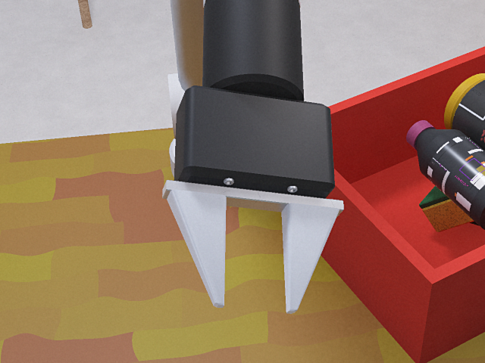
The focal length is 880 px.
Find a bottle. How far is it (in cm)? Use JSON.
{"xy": [452, 166], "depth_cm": 85.6}
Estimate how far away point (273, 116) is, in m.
0.465
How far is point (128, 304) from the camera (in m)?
0.911
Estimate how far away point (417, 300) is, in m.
0.794
